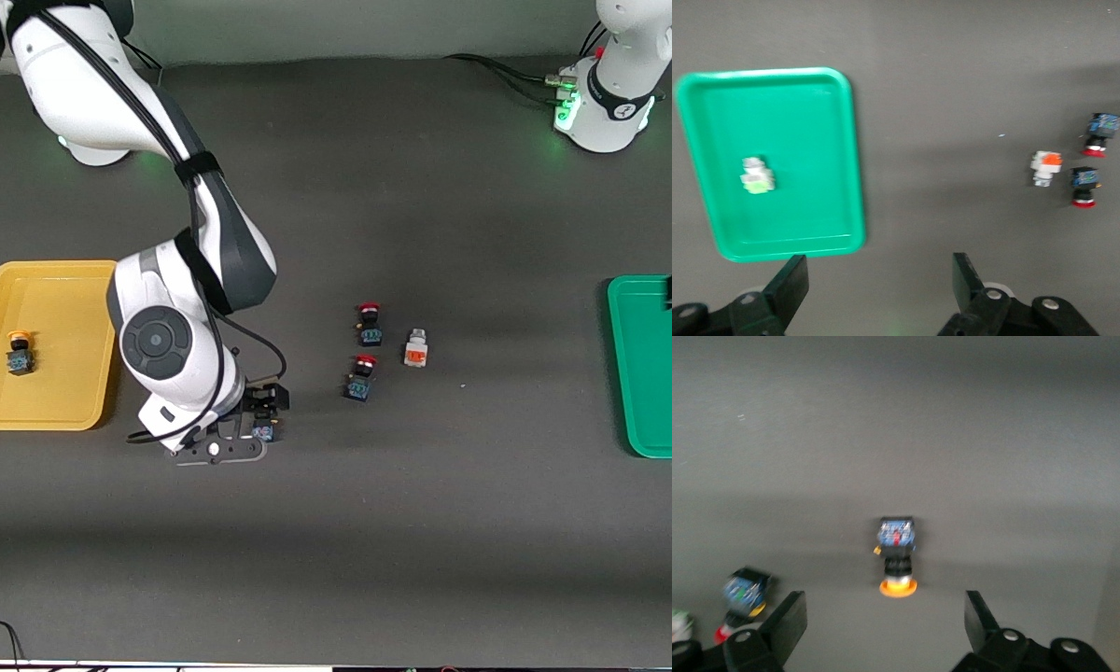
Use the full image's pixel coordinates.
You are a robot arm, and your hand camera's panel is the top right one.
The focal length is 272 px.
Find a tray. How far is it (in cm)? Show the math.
Position in the image: (805, 133)
Opposite edges: (761, 70), (780, 260)
Size in the image = sqrt((780 - 761)^2 + (260 - 70)^2) = 191 px
True size: about 33.6 cm
Distance from the camera = focal length * true size / size in the image = 272 * 33.6 / 191 = 47.8 cm
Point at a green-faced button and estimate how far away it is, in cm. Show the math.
Position in the image: (757, 175)
Opposite edges: (751, 157), (761, 192)
Size in the image = sqrt((761 - 751)^2 + (192 - 157)^2) = 36 px
True size: about 6.3 cm
Distance from the camera = focal length * true size / size in the image = 272 * 6.3 / 36 = 47.6 cm
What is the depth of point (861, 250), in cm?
54.3
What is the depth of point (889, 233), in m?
0.536
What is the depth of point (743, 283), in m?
0.545
